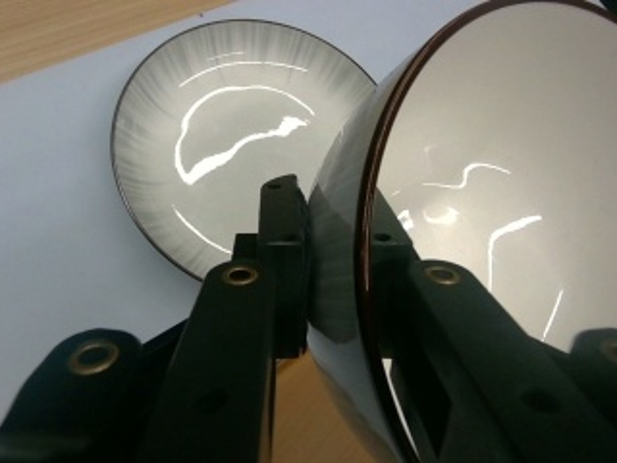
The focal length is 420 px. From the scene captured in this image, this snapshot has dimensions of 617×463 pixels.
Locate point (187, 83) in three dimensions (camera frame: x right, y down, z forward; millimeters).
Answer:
(-76, -93, 259)

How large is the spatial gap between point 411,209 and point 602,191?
6.2 cm

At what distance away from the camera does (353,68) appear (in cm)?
28.3

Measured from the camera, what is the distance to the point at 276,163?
0.275 meters

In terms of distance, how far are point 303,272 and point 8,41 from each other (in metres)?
0.298

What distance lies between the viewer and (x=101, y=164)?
24.3cm

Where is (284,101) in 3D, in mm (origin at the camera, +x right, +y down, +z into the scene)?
(-17, -89, 286)

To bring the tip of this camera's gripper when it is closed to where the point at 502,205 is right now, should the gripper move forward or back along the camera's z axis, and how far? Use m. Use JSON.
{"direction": "forward", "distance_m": 0.043}

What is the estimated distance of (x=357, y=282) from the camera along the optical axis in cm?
7.7

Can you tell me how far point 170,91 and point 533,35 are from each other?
204 millimetres

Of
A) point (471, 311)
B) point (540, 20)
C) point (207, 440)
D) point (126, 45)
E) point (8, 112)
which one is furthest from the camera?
point (126, 45)

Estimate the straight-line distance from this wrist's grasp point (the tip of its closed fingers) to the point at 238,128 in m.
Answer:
0.182

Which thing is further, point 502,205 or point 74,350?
point 502,205

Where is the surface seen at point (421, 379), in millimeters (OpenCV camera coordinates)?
(18, 23, 67)

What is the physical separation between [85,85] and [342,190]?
0.235 meters

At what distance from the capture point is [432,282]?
0.241 ft

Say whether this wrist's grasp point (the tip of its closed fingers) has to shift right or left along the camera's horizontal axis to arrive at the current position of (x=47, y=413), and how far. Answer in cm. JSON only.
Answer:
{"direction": "left", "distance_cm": 3.1}

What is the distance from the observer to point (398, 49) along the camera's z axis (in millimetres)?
344

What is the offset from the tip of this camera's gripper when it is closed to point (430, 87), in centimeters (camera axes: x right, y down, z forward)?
(3.7, -3.8, 1.7)

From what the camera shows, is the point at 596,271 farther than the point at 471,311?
Yes

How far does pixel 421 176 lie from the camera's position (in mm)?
144

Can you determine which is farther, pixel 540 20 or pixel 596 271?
pixel 596 271

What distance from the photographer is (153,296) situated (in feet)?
0.760

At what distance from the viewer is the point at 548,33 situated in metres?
0.113

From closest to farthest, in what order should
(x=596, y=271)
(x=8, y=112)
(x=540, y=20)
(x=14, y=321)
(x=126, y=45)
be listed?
(x=540, y=20) < (x=596, y=271) < (x=14, y=321) < (x=8, y=112) < (x=126, y=45)

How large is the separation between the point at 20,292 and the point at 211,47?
18.0 centimetres

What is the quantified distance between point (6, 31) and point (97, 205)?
0.143 meters
